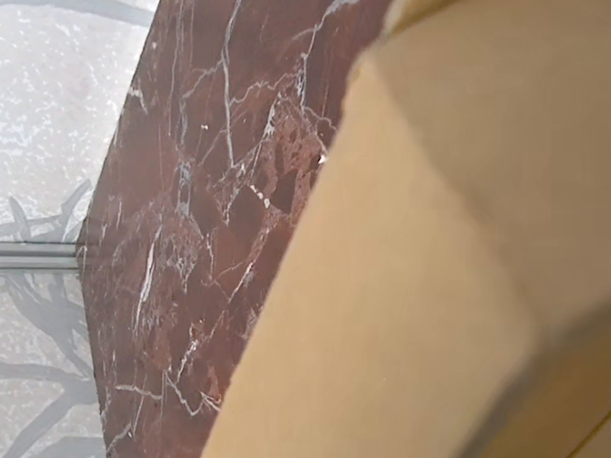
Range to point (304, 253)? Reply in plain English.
Depth: 2.8 inches.
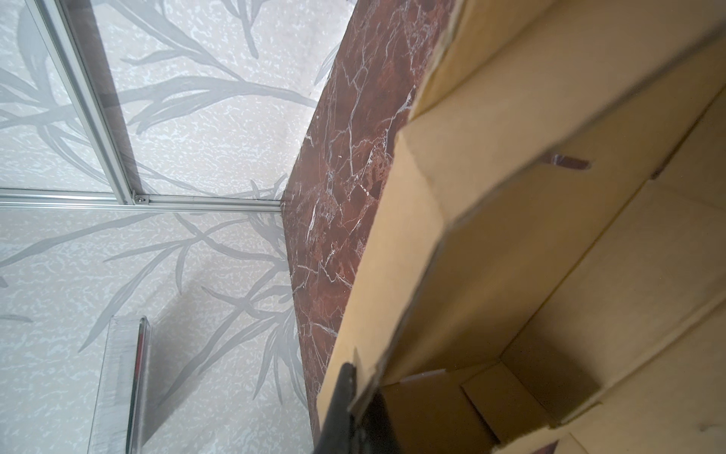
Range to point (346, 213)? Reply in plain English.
Depth: 17.1 inches.
